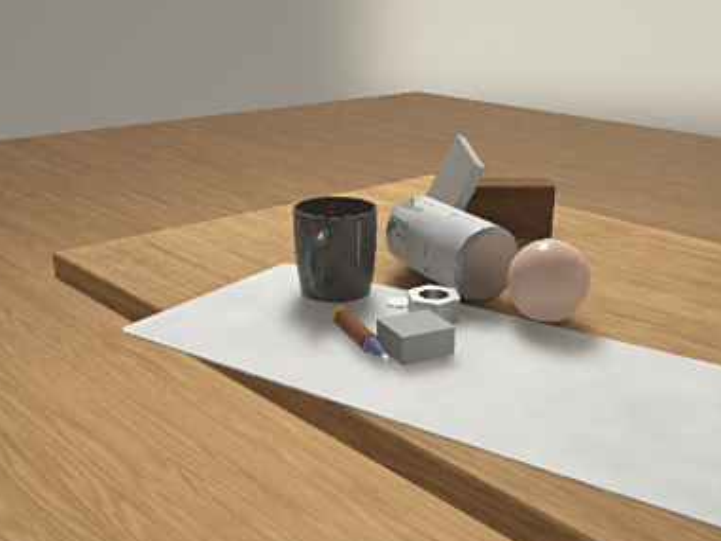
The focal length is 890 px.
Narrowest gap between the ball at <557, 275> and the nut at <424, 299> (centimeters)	4.0
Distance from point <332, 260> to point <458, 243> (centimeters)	10.5
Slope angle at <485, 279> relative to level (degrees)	90
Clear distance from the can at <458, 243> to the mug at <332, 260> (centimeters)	3.2
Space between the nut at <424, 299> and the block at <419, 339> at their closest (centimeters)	1.7
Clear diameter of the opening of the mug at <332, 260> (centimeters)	6.8
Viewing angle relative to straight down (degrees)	71
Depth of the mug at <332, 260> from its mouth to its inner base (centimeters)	7.2
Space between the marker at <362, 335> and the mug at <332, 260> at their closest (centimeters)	1.7
